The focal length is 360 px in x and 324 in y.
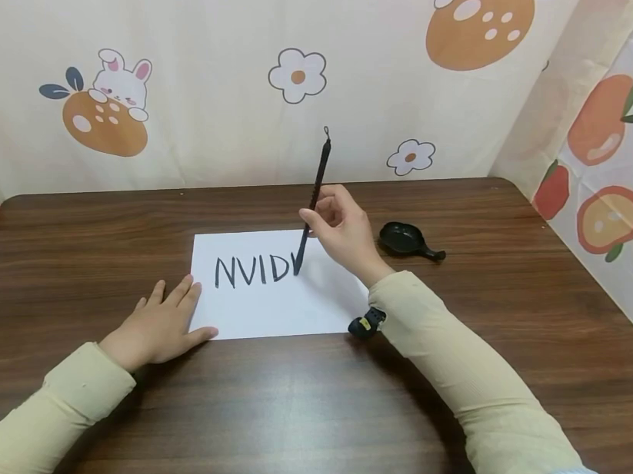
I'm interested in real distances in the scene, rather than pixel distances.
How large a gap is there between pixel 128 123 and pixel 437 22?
0.48 m

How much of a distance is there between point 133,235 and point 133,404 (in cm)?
30.1

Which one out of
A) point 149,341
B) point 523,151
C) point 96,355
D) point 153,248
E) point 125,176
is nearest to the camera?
point 96,355

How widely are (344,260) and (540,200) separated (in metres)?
0.46

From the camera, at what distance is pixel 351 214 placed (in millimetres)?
443

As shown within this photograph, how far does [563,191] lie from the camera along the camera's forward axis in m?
0.65

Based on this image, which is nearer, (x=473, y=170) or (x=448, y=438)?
(x=448, y=438)

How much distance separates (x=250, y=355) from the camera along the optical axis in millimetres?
465

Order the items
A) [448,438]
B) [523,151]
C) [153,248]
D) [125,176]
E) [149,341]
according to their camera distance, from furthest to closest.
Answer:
1. [523,151]
2. [125,176]
3. [153,248]
4. [448,438]
5. [149,341]

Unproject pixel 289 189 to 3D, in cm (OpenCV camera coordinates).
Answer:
(-5.3, -10.2, 68.7)

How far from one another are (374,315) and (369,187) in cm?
43.1

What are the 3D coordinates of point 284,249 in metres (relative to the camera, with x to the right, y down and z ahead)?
(-0.053, 0.024, 0.590)

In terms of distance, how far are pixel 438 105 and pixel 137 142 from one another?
0.51 metres

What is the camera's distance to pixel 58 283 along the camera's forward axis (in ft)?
1.62

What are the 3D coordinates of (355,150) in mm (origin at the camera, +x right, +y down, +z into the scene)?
(71, -177, 663)

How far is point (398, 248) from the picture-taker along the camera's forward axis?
1.953 ft

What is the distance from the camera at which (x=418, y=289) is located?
1.383 feet

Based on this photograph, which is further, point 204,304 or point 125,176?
point 125,176

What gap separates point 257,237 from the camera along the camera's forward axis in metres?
0.60

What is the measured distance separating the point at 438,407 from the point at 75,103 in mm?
684

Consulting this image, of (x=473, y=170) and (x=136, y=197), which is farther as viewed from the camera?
(x=473, y=170)

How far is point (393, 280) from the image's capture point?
423mm

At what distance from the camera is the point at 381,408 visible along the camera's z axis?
442 millimetres
